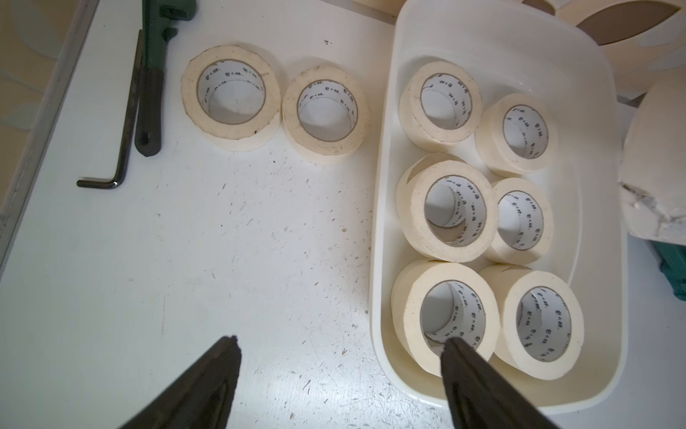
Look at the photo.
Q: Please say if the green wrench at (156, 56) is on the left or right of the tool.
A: left
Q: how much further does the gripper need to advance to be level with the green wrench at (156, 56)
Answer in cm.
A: about 29.8 cm
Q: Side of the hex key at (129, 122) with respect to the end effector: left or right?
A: left
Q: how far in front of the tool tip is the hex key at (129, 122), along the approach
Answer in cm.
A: about 25.4 cm
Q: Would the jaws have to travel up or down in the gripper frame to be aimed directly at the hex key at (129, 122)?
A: up
